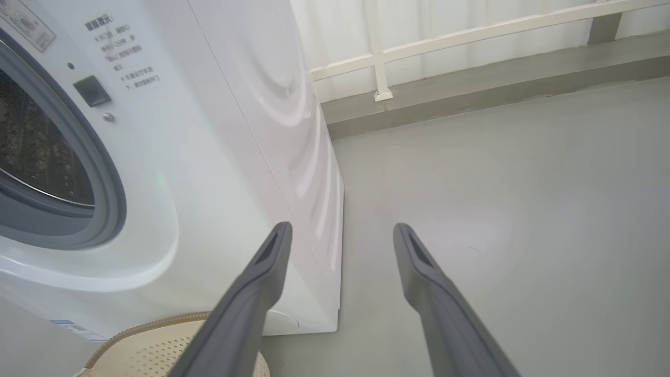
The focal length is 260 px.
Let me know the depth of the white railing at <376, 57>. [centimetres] The camera is 96.2 centimetres from the white railing at <376, 57>.
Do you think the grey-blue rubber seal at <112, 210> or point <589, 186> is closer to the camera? The grey-blue rubber seal at <112, 210> is closest.
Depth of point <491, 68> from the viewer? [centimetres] Maybe 101.3 centimetres.
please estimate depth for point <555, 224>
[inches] That's 20.4 inches.
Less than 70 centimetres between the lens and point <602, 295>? yes
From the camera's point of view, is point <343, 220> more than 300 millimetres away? yes
